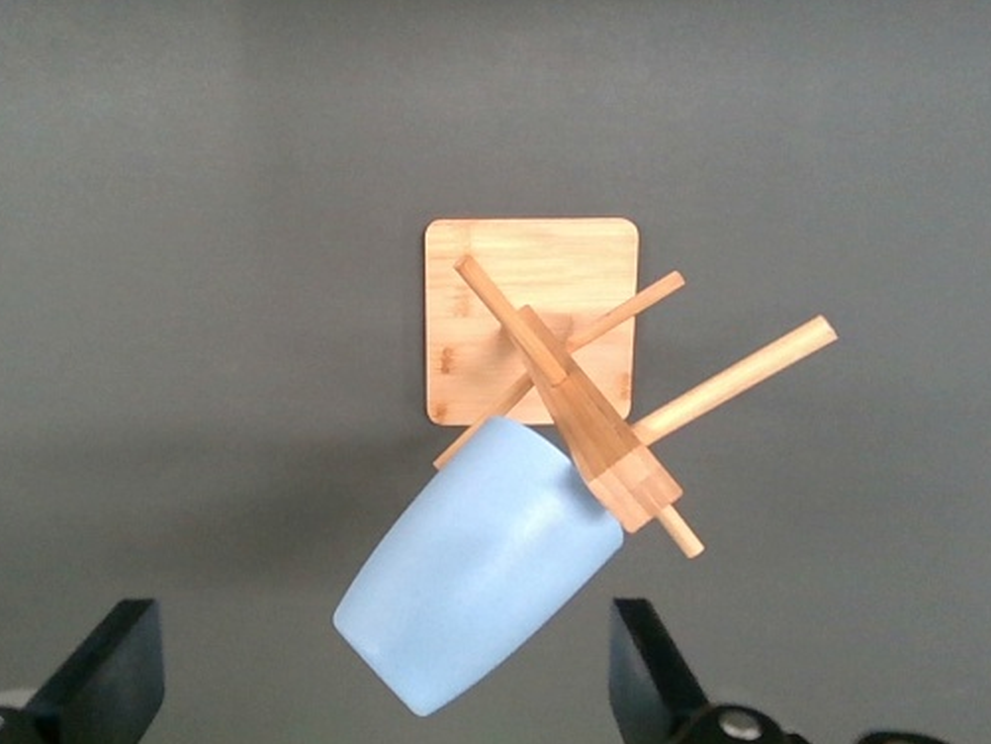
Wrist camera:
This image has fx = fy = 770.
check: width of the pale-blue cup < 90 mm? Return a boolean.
True
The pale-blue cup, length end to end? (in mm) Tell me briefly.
Best guess, 107 mm.
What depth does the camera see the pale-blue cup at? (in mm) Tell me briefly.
Approximately 284 mm.
